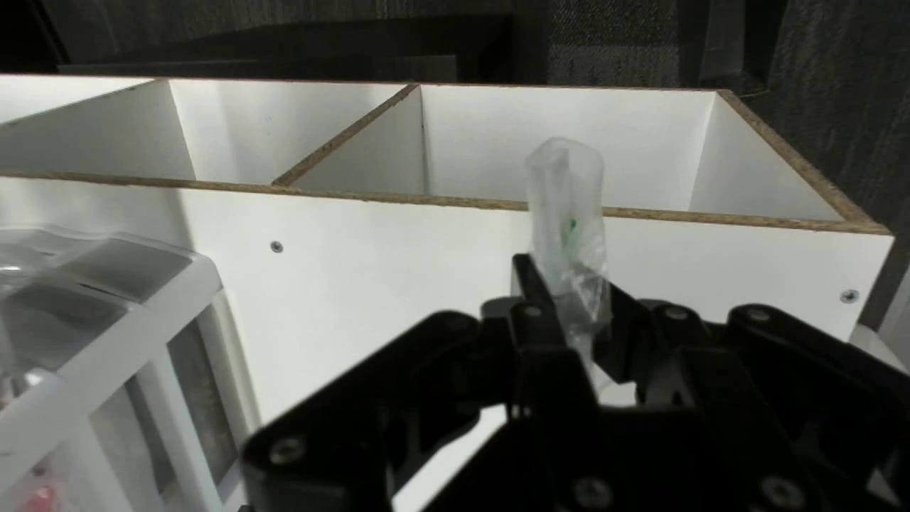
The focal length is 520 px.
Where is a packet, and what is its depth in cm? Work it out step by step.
Position in the image: (566, 199)
Opposite edges: (532, 249), (605, 245)
Size in the image = √((605 - 532)² + (249 - 245)²) = 73 px
Physical size ≈ 2.3 cm
Depth = focal length × physical size / size in the image = 520 × 2.3 / 73 = 16.4 cm
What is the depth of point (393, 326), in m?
0.322
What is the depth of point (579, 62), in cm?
97.8
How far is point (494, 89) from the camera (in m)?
0.540
